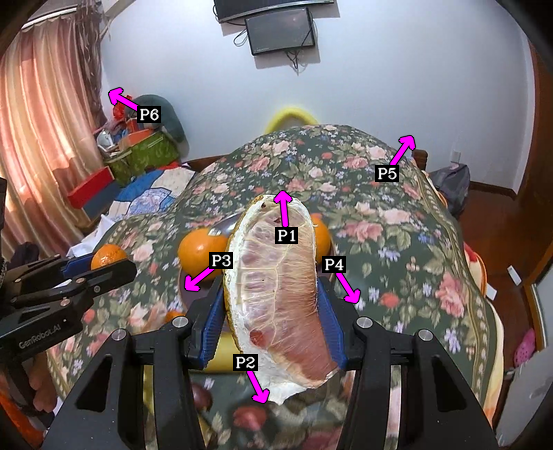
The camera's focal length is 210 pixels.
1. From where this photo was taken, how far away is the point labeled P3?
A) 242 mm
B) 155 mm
A)
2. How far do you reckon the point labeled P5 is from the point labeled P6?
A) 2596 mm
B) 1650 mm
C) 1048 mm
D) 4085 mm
A)
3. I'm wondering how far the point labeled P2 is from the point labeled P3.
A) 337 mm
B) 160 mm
B)
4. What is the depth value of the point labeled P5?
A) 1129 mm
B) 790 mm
A)
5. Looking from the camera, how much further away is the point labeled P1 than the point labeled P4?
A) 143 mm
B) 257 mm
B)
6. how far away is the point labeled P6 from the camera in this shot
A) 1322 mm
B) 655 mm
A)
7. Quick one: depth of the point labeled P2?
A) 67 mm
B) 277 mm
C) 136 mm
C)
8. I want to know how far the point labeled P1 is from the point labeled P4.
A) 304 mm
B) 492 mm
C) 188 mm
A)
